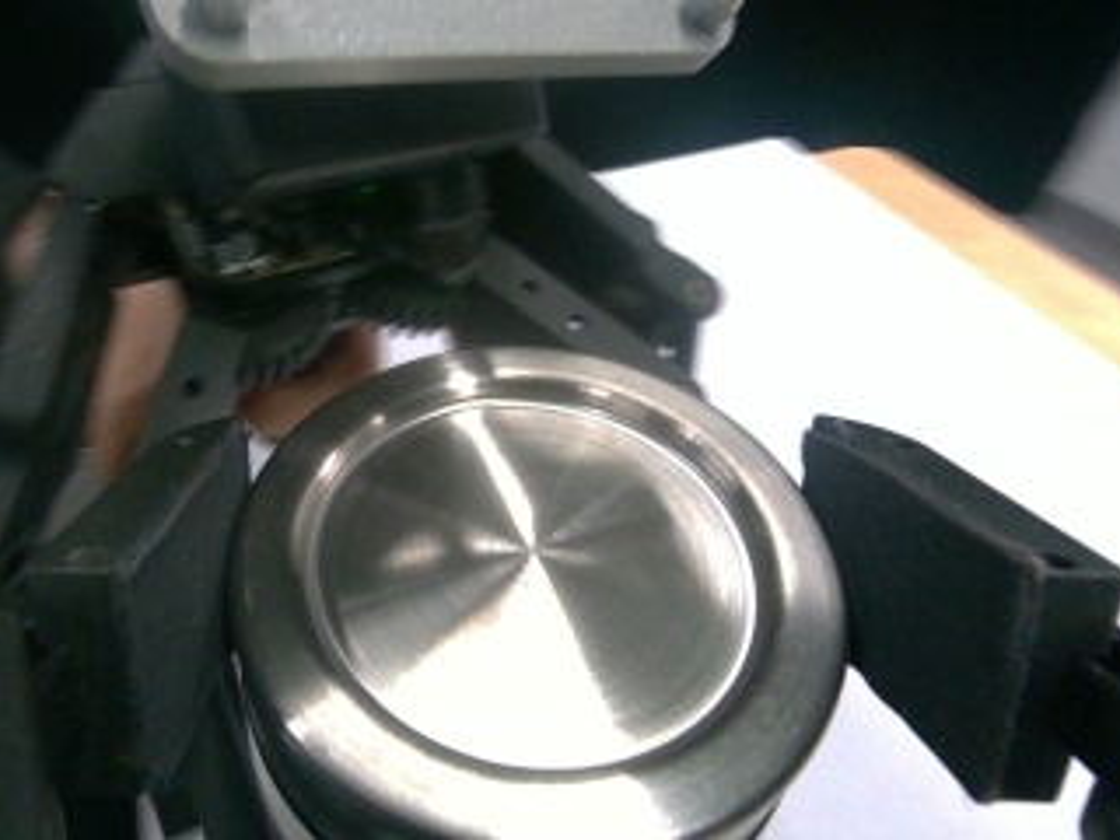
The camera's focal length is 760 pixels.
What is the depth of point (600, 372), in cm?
9.4
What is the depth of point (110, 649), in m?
0.062
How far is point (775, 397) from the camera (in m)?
0.393
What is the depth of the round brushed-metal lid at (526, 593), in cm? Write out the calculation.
Actual size ≈ 6.2 cm
Edge pixels: (236, 593), (838, 593)
Size in the image = 838 - 236 = 602 px
Distance from the camera = focal length × actual size / size in the image = 760 × 6.2 / 602 = 7.8 cm
